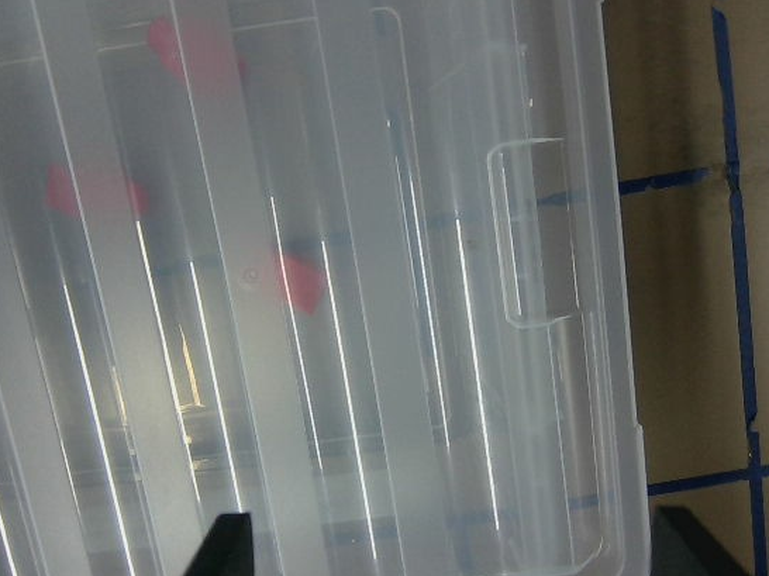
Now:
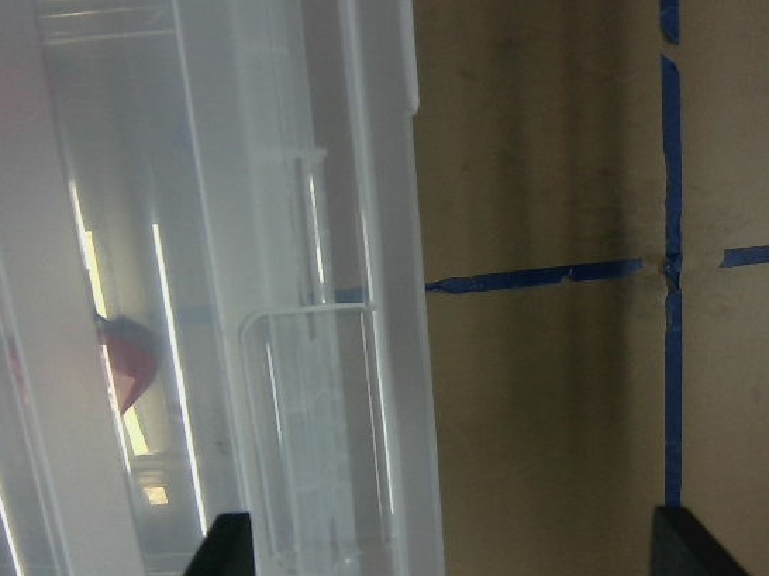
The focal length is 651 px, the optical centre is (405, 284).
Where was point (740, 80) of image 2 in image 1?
out of view
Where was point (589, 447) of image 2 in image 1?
[676, 326]
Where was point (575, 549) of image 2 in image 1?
[670, 416]
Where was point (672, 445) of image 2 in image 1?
[744, 321]
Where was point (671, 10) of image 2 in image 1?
out of view
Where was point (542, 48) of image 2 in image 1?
[620, 7]
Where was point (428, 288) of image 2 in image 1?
[541, 201]
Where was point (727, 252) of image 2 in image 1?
out of view
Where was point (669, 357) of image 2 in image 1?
[736, 246]
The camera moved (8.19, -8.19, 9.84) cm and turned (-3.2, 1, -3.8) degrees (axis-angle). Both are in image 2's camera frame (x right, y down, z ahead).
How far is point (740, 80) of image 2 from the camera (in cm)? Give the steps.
In image 1: out of view, so can't triangulate
Depth by eye ≈ 34.9 cm
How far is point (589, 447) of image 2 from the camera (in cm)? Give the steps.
In image 1: (676, 326)
Lens distortion: small
Corrected for the turn = (676, 326) rotated by (3.2, -1, 3.8) degrees = (660, 307)
Shift in y = 307 − 447 = -140 px
Pixels from centre = 307 − 284 = 23 px
Depth = (focal length × move down − pixels from centre × move ahead) ÷ shift = (651 × (-8.19) − 23 × 9.84) ÷ (-140) = (-5331.69 − 226.32) ÷ (-140) = -5558.01 ÷ (-140) = 39.7 cm
